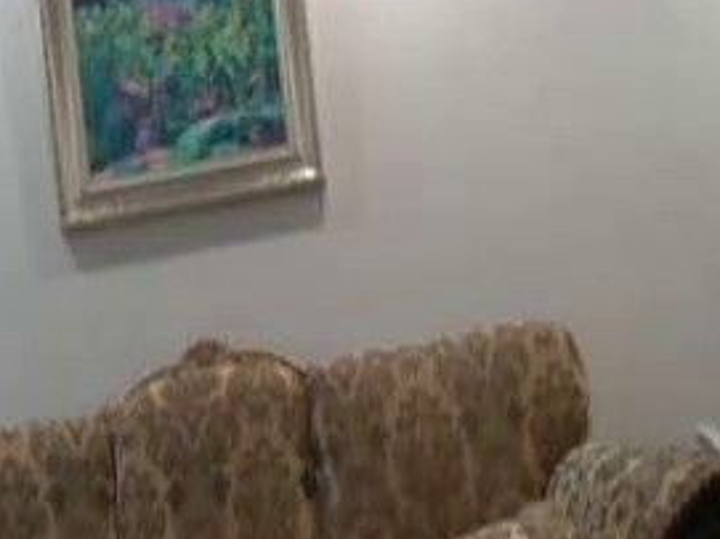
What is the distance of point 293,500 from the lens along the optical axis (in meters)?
2.290

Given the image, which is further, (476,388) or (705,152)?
(705,152)

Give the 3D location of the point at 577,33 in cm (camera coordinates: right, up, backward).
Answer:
(68.3, 55.4, -286.0)

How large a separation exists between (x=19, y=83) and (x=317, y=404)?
1.190m

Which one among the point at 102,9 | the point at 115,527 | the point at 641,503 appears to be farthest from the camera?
the point at 102,9

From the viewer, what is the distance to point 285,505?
7.491 feet

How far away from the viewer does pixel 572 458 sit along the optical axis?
229.9cm

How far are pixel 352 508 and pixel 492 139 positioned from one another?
103.1 cm

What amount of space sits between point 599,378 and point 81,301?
1623 mm

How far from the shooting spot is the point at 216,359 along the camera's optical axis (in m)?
2.497

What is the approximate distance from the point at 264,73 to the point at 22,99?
29.19 inches

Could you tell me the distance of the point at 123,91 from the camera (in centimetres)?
265.7

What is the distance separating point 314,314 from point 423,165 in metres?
0.490

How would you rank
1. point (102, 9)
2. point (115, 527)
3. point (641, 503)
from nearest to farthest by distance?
point (641, 503) < point (115, 527) < point (102, 9)

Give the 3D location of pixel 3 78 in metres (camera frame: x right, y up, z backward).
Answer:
(-1.090, 0.437, -2.627)

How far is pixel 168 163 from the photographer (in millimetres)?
2665

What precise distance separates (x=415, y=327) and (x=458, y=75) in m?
0.611

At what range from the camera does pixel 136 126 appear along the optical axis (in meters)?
2.658

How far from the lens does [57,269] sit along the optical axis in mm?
2593

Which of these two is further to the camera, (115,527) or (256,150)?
(256,150)

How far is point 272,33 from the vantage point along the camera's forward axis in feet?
8.917

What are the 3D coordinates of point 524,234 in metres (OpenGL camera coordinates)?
(0.512, 0.076, -2.783)

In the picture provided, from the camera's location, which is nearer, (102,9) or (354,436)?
(354,436)
